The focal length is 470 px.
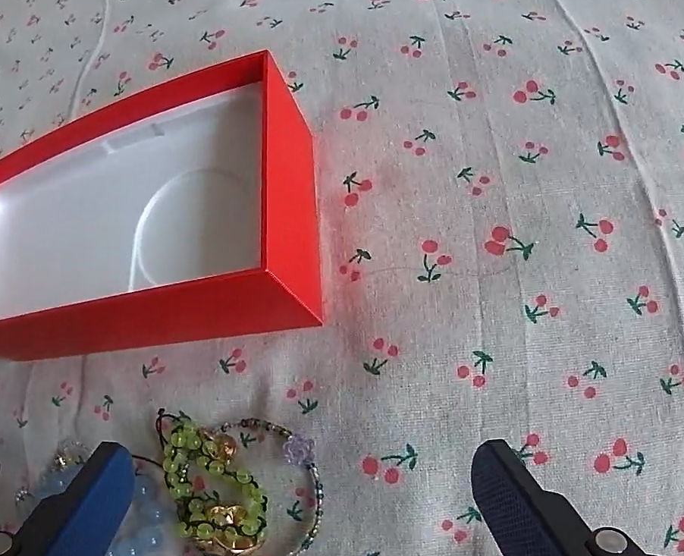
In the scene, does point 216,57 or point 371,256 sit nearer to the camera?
point 371,256

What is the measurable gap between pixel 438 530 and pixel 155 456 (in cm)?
11.5

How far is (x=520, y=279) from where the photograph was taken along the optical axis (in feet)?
0.512

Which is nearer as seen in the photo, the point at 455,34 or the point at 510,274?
the point at 510,274

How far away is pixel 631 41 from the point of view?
17.8 cm

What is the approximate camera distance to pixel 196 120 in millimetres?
175

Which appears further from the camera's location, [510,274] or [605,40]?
[605,40]

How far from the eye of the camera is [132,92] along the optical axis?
0.783 feet

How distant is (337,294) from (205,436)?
2.92 inches

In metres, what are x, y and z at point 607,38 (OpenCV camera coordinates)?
(0.132, -0.120, 0.181)

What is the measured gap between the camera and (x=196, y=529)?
5.74 inches

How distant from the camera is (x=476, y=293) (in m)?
0.159

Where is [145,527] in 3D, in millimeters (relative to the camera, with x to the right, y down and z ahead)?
(-79, 101, 159)

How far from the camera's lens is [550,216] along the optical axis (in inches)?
6.37

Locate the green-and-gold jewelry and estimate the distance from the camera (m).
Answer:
(219, 494), 0.158 m

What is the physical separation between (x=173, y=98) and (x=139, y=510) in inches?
6.71

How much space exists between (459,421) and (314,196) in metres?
0.105

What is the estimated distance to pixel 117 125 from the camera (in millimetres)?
179
